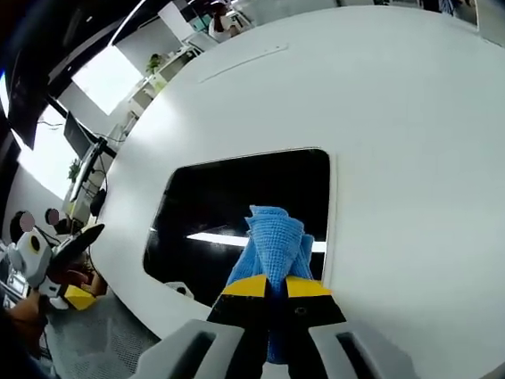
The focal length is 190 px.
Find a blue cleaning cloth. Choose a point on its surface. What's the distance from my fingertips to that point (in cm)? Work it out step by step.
Where the fingertips would meet: at (280, 267), depth ≈ 12.8 cm
Blue cleaning cloth: at (277, 251), depth ≈ 10.1 cm
Ahead = object depth − fingertip depth = 10.1 − 12.8 = -2.7 cm
Right of the fingertips ≈ -0.4 cm
Down from the fingertips ≈ -2.2 cm
Total distance = √(ahead² + right² + down²) = √((-2.7)² + (-0.4)² + (-2.2)²) = 3.5 cm
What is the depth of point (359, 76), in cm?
20.3
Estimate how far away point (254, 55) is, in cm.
40.7
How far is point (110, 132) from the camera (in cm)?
294.0
